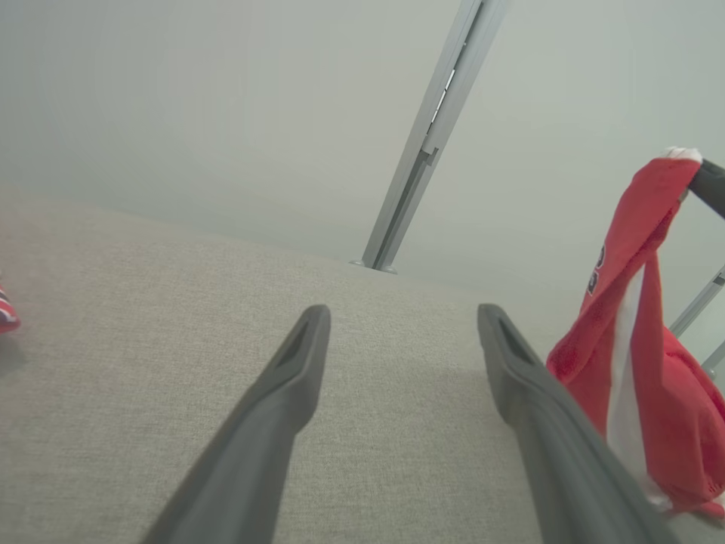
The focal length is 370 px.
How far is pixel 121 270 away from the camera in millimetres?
295

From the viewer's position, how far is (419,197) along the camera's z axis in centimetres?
71.8

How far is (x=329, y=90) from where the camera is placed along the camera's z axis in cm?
59.8

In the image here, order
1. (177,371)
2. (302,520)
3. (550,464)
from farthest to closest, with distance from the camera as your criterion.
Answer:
(177,371) > (302,520) > (550,464)

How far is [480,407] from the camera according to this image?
0.936 feet

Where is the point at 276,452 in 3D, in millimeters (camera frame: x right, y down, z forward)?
(-17, 35, 72)

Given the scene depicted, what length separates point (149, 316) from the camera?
0.260m

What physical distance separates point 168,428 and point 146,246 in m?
0.194

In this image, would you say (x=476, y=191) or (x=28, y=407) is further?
(x=476, y=191)

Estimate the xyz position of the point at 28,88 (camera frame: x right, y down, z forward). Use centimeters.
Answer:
(-44.2, -24.4, 53.0)

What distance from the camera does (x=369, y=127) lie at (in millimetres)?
637

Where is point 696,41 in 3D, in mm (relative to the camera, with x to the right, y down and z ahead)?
(642, -451, 626)

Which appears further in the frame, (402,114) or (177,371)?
(402,114)

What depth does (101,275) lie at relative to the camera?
0.931 feet

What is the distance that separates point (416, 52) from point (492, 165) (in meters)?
0.247

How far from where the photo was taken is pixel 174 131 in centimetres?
58.9

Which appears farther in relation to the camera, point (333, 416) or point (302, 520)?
point (333, 416)

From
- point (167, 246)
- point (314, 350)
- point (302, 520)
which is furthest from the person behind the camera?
point (167, 246)

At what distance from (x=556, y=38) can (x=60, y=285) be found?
763 millimetres

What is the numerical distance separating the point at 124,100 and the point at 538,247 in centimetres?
79.8

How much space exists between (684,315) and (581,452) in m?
1.304

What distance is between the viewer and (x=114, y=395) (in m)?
0.204

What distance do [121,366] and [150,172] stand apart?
480mm
